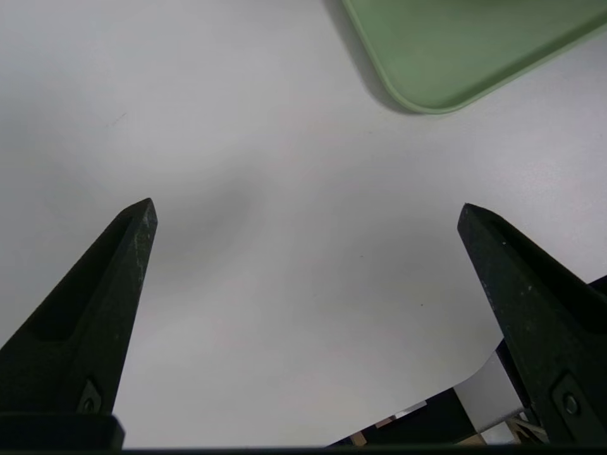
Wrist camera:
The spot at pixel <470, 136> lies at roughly 254 mm from the camera.
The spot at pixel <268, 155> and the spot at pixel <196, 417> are 187 mm apart.
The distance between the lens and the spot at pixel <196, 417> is 278 mm.
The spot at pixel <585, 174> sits 261 mm from the camera.
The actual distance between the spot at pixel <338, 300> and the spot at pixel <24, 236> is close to 209 mm.
